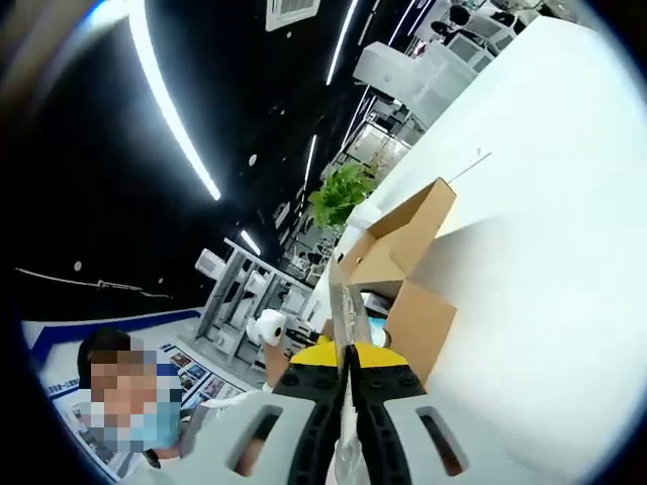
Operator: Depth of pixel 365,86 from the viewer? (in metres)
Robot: 4.47
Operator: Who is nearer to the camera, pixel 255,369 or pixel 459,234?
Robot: pixel 459,234
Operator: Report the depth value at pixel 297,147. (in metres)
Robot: 4.38
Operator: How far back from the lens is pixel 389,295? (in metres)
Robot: 0.35
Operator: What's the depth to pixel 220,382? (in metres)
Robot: 1.65
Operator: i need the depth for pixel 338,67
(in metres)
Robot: 3.34
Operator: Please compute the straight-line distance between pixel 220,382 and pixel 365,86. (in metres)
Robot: 6.65
